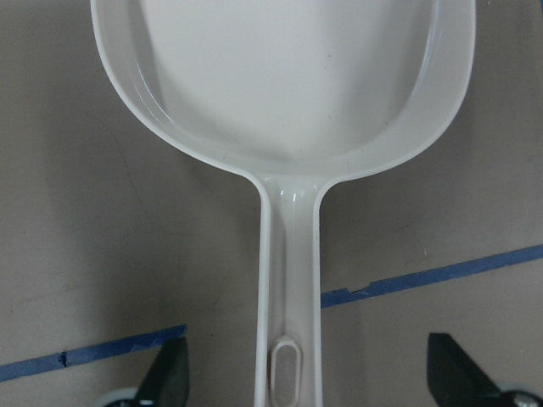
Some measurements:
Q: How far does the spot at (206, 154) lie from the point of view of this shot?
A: 20.8 centimetres
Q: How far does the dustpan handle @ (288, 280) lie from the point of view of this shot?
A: 19.7 centimetres
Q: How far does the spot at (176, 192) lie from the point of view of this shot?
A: 25.5 centimetres
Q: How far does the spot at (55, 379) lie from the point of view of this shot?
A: 24.7 centimetres
